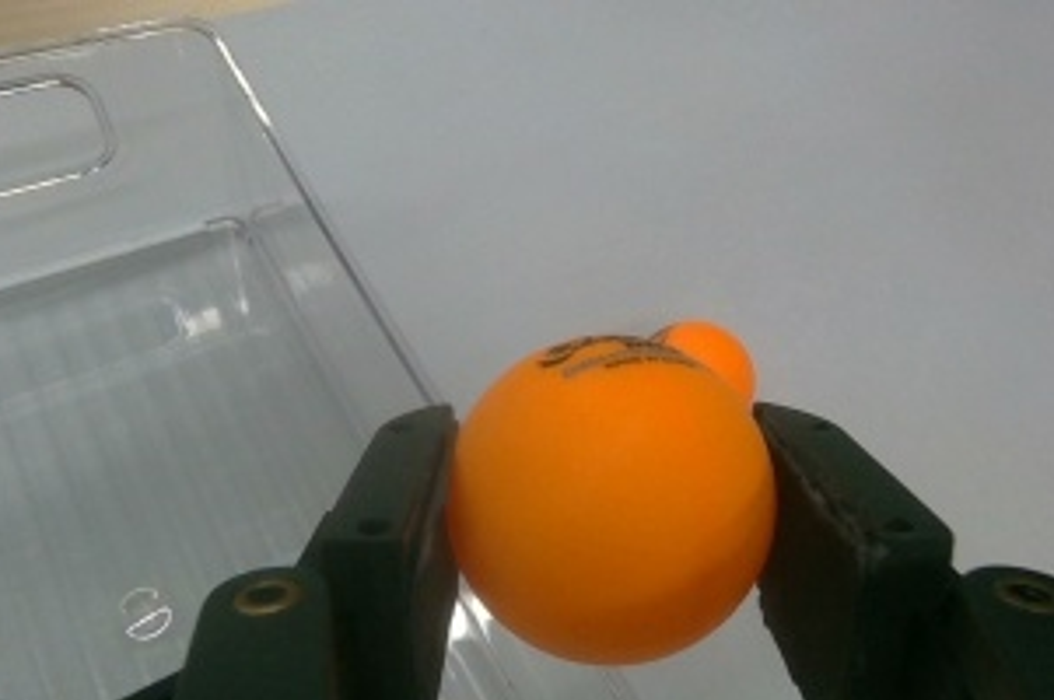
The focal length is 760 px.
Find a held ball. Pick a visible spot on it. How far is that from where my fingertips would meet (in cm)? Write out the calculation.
Where the fingertips would meet: at (593, 470), depth ≈ 11.4 cm
Held ball: at (611, 505), depth ≈ 7.0 cm
Ahead = object depth - fingertip depth = 7.0 - 11.4 = -4.4 cm
Right of the fingertips ≈ -0.2 cm
Down from the fingertips ≈ 0.0 cm
Straight-line distance = sqrt(ahead^2 + right^2 + down^2) = sqrt((-4.4)^2 + (-0.2)^2 + 0.0^2) = 4.4 cm
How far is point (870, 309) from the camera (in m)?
0.304
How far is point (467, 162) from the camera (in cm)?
30.5
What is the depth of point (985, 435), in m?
0.283
